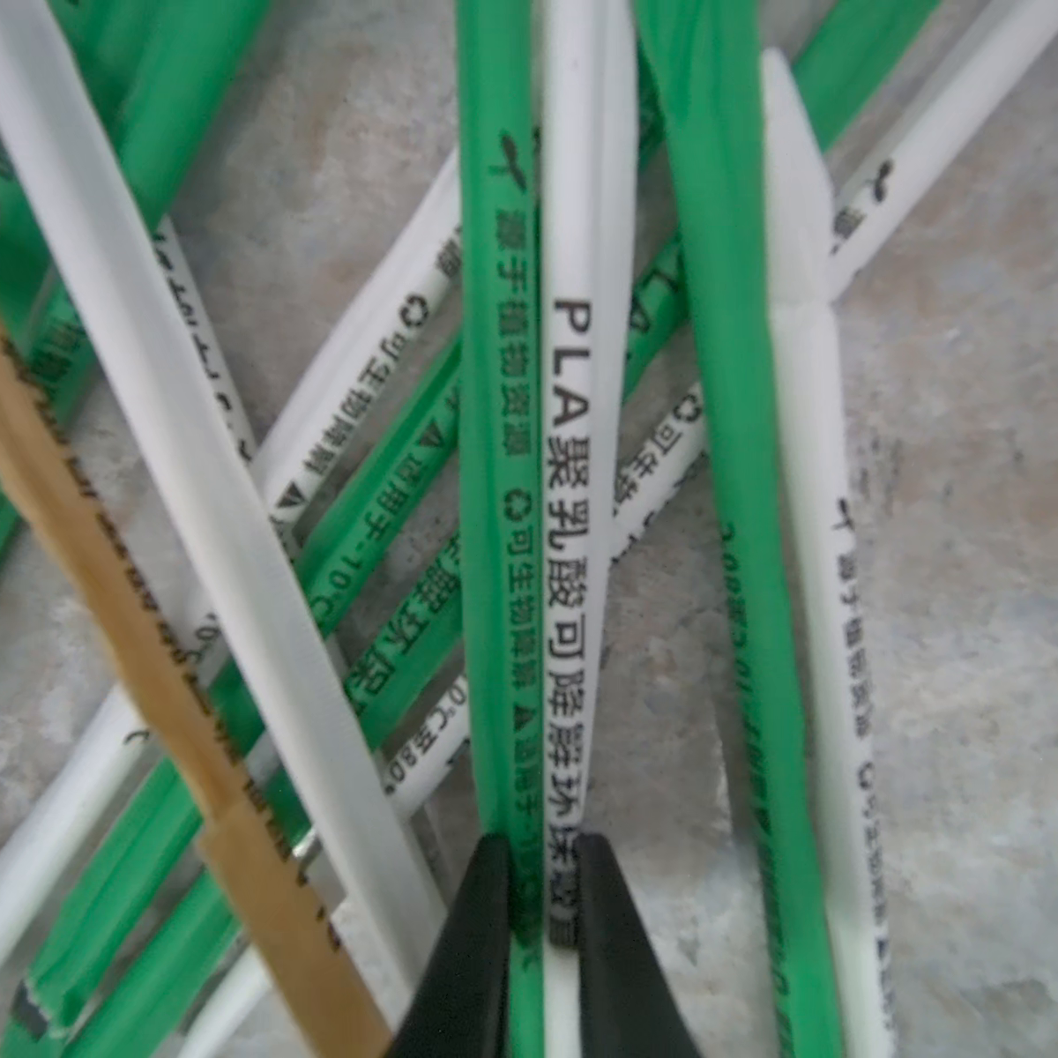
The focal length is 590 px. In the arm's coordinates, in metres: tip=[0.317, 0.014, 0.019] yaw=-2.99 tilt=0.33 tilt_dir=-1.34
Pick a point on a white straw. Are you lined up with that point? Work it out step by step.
White straw: pixel (391, 879)
Where the gripper would land: (563, 867)
Offset right in the picture: about -0.026 m
Offset up in the picture: about 0.000 m
Picture right, in the arm's axes = (cos(yaw), sin(yaw)) = (cos(-2.99), sin(-2.99)) = (-0.989, -0.151)
Picture up, in the arm's axes = (-sin(yaw), cos(yaw)) = (0.151, -0.989)
Move = offset right * picture right + offset up * picture up = -0.026 * (-0.989, -0.151) + 0.000 * (0.151, -0.989) = (0.026, 0.004) m
Target = tip + move = (0.317, 0.014) + (0.026, 0.004) = (0.343, 0.018) m
Length of the move = sqrt(0.026^2 + 0.004^2) = 0.026 m
Lined up (within 0.02 m)? 0.026 >= 0.02, so no
